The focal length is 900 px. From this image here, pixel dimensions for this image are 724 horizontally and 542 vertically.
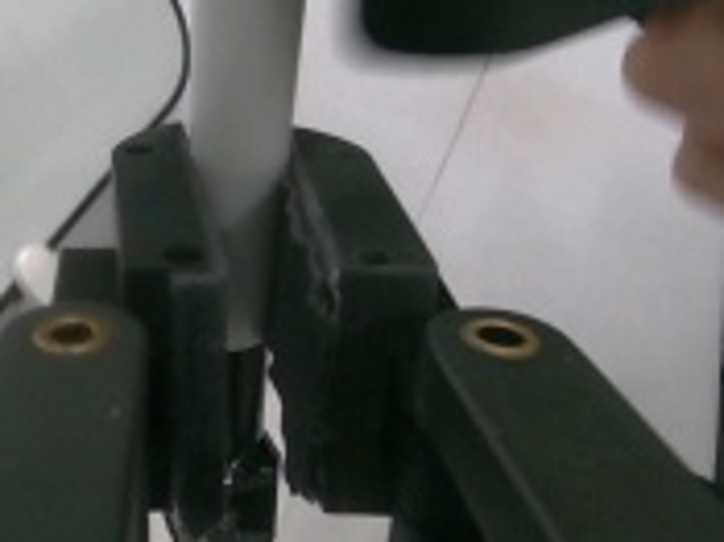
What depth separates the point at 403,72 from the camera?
387 millimetres

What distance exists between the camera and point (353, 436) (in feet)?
0.30

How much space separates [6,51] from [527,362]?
0.19 meters

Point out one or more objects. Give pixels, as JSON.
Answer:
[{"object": "white marker", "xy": [250, 6]}]

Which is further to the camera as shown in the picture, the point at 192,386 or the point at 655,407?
the point at 655,407

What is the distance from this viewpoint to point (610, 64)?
17.54 inches

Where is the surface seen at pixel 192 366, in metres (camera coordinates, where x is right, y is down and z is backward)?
(-0.016, 0.009, -0.084)

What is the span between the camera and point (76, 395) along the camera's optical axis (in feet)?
0.22

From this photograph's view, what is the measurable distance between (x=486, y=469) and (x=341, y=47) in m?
0.33

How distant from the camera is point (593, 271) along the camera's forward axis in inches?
13.52

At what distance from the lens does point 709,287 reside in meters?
0.36

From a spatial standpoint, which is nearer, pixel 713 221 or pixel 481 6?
pixel 481 6

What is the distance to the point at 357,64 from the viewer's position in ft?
1.24

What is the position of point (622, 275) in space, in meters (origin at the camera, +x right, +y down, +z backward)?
(0.090, 0.002, -0.346)

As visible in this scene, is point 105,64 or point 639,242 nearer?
point 105,64

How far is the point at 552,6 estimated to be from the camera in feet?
0.40

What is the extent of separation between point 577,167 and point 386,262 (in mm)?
311

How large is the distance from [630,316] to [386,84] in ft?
0.43
